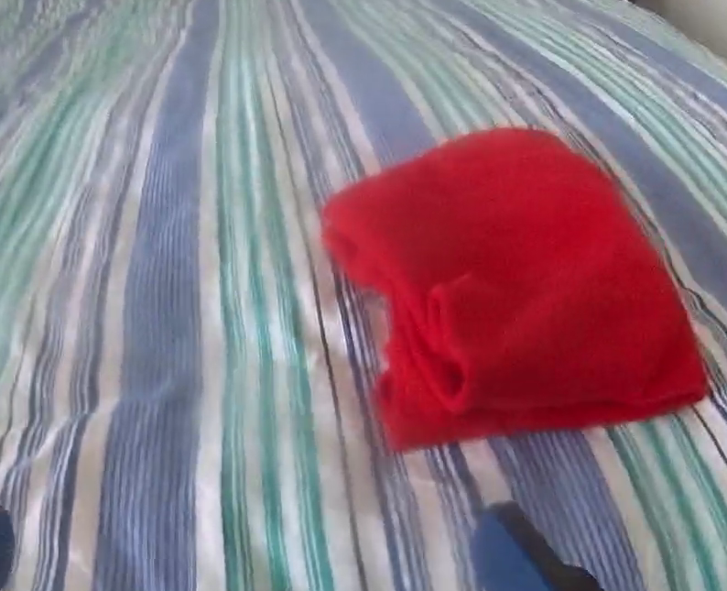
- Locate a folded red garment with one point.
- (522, 278)
- Depth reading at the striped bed @ (155, 287)? I need it in m.
- That's 0.364 m.
- Depth to the point at (48, 496), please. I need it in m.
- Roughly 0.250 m.
- Which is the more faraway one, the point at (474, 176) or the point at (158, 361)?
- The point at (474, 176) is the farther one.
